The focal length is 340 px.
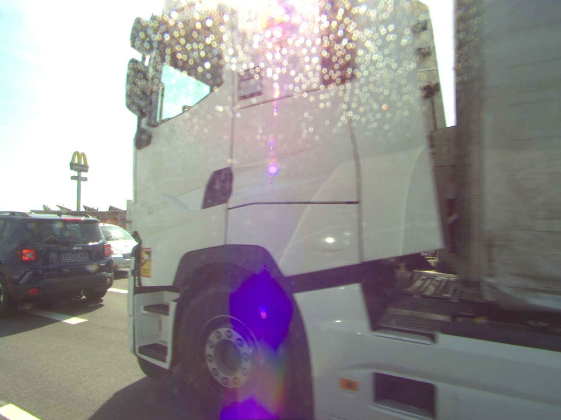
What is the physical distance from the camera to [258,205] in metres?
2.35

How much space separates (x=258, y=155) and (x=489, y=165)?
1.36 m

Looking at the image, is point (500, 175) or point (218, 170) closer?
point (500, 175)

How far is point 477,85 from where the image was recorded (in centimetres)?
176

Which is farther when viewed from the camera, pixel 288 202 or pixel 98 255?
pixel 98 255

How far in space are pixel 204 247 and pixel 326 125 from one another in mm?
1222

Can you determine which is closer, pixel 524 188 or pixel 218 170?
pixel 524 188

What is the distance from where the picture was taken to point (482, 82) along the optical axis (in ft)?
5.76

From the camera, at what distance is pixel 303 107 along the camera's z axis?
2224 mm

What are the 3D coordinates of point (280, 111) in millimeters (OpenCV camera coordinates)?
(-2, -630, 2294)

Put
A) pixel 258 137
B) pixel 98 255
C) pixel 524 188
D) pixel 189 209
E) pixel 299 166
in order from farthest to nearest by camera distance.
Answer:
pixel 98 255
pixel 189 209
pixel 258 137
pixel 299 166
pixel 524 188

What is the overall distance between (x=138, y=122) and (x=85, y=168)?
200ft

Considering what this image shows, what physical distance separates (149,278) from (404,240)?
850cm

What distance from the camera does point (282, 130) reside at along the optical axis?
2300 mm

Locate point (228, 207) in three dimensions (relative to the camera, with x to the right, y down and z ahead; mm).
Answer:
(-377, -17, 2475)

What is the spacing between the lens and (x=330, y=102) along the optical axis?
84.4 inches

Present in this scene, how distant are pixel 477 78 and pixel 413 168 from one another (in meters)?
0.51

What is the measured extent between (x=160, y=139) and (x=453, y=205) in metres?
2.22

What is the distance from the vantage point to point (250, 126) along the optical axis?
7.97ft

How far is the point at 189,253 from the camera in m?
2.67

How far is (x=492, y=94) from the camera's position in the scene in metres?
1.70

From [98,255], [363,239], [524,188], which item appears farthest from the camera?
[98,255]

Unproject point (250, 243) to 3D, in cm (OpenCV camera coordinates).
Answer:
(-21, 22, 237)
